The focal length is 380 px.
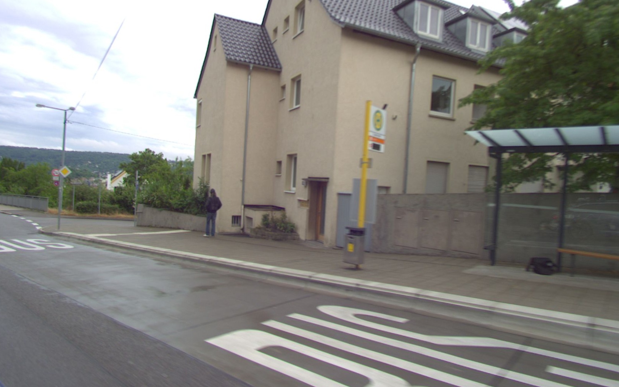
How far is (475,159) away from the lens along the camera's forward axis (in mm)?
14930

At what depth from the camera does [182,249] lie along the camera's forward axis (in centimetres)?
1064

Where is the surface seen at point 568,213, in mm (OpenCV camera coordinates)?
(5417, 408, 8327)

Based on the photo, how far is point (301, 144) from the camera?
46.6 ft

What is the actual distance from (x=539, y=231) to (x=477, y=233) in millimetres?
1274

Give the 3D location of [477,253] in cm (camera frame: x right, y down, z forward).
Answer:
(403, 140, 943)

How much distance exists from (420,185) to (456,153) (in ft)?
6.78

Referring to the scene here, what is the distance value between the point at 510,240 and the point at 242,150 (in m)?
10.5

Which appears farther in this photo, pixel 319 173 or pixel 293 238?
pixel 293 238

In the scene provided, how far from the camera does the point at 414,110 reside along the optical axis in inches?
527

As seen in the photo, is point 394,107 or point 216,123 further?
point 216,123

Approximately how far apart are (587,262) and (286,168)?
10124 mm

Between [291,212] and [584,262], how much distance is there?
9208 mm

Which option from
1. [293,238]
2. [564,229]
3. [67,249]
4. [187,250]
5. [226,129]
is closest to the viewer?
[564,229]

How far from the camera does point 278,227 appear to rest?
580 inches

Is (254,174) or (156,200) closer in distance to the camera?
(254,174)

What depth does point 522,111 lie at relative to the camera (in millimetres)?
9237

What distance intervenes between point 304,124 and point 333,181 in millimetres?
2959

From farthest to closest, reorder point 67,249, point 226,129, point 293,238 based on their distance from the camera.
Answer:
point 226,129 > point 293,238 > point 67,249

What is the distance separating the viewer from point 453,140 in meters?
14.4

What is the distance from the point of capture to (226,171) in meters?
15.6

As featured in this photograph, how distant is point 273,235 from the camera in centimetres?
1375

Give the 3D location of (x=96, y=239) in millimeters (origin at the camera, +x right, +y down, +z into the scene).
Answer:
(-7490, 1579, 12985)
